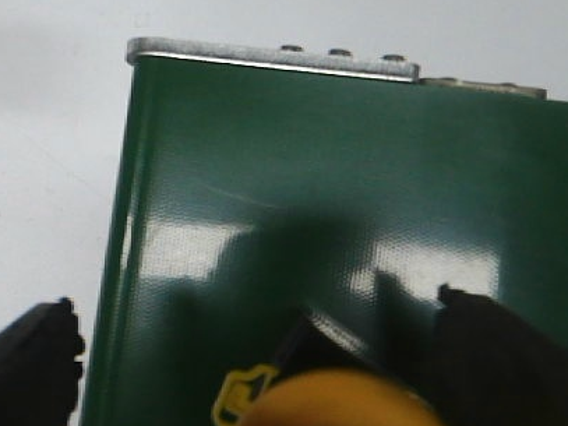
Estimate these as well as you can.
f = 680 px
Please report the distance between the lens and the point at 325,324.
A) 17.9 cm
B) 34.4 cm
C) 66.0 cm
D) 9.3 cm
A)

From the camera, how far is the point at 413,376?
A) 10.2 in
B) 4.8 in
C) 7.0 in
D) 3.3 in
C)

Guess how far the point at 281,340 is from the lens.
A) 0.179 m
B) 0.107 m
A)

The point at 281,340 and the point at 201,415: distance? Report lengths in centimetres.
2.8 cm

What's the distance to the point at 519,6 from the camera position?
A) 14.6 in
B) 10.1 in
B)

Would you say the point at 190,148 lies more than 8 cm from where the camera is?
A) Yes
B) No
A)

